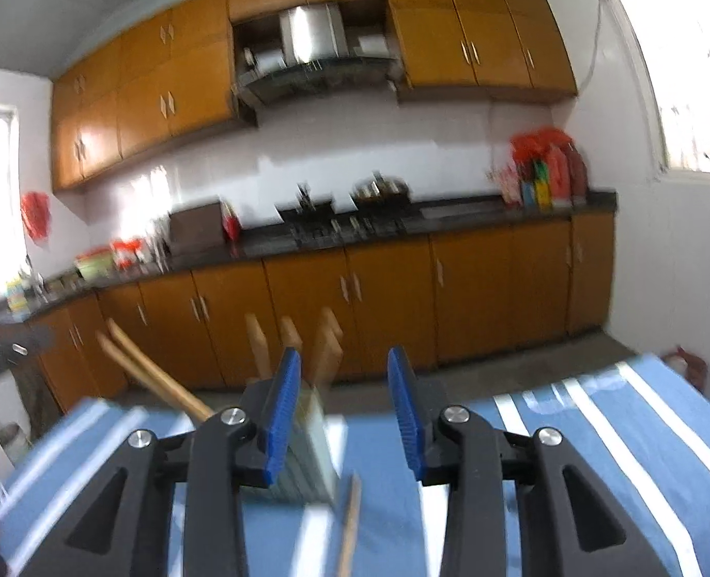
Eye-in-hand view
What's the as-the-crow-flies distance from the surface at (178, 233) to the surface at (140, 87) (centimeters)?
Approximately 101.9 cm.
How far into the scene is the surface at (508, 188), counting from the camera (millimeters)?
Approximately 1760 mm.
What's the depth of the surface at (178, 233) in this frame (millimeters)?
Approximately 1851 mm.
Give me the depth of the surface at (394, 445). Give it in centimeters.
Approximately 39.4 cm.
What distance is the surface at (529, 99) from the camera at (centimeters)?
Approximately 156.1 cm.
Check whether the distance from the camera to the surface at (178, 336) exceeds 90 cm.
Yes.
